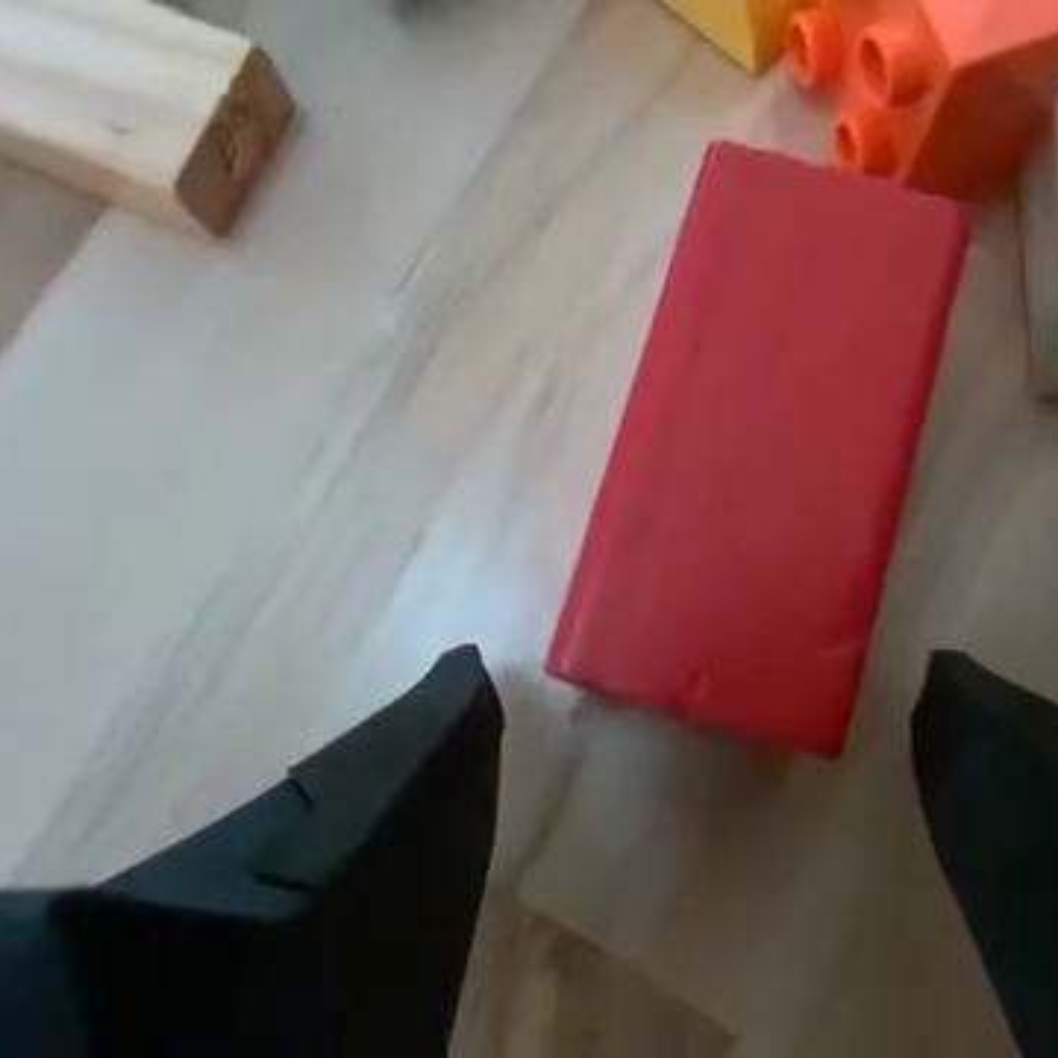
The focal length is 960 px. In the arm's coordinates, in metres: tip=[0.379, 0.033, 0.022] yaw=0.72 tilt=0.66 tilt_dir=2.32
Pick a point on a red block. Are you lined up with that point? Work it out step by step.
Red block: at (759, 442)
Spot straight below the gripper: (702, 703)
Gap right in the picture ≈ 0.006 m
Gap up in the picture ≈ 0.023 m
Picture right, in the arm's axes = (cos(yaw), sin(yaw)) = (cos(0.72), sin(0.72)) = (0.752, 0.659)
Picture up, in the arm's axes = (-sin(yaw), cos(yaw)) = (-0.659, 0.752)
Move = gap right × picture right + gap up × picture up = 0.006 × (0.752, 0.659) + 0.023 × (-0.659, 0.752) = (-0.011, 0.021) m
Goal = tip + move = (0.379, 0.033) + (-0.011, 0.021) = (0.368, 0.054) m
Distance to move = √((-0.011)² + 0.021²) = 0.024 m
Lined up (within 0.02 m)? 0.024 ≥ 0.02, so no
